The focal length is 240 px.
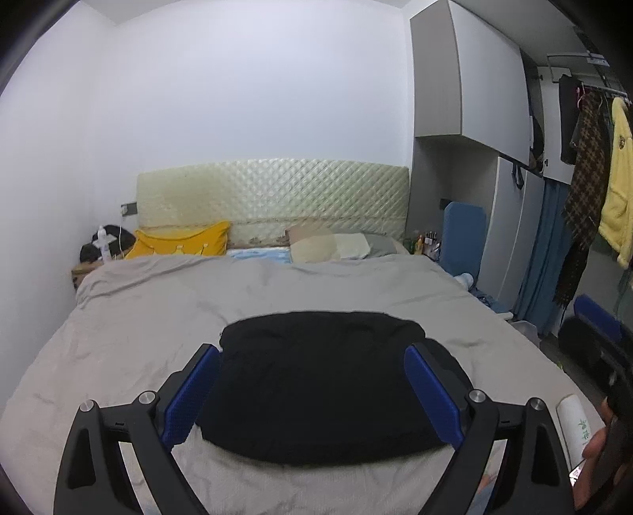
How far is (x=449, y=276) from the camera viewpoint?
1076 mm

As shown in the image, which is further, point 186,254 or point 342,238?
point 342,238

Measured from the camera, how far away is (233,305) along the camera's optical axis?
785mm

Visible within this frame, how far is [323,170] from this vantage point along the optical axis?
1334 mm

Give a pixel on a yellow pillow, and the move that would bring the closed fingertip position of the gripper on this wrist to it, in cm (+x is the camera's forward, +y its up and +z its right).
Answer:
[182, 240], offset (108.7, 24.5, -74.5)

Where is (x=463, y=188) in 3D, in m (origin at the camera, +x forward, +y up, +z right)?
(1.381, 0.619, 1.043)

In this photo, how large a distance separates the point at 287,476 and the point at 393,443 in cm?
18.5

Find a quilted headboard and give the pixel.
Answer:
(273, 194)

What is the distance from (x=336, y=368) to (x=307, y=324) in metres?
0.143

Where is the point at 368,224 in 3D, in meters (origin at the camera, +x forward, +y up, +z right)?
(1.492, 0.334, 0.343)

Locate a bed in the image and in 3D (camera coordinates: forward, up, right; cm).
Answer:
(158, 317), at (69.9, -13.7, -53.2)

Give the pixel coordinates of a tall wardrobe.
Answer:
(467,87)

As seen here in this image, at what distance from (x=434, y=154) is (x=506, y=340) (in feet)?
4.324

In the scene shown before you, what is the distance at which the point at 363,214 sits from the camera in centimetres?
146.2

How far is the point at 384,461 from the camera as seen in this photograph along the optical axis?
0.328 metres

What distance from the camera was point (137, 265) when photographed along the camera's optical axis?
0.961m

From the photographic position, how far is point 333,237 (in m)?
1.286

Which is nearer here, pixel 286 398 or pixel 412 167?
pixel 286 398

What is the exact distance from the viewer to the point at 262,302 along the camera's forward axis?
81.9cm

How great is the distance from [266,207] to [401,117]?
1.109 metres

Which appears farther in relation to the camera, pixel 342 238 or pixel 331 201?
pixel 331 201
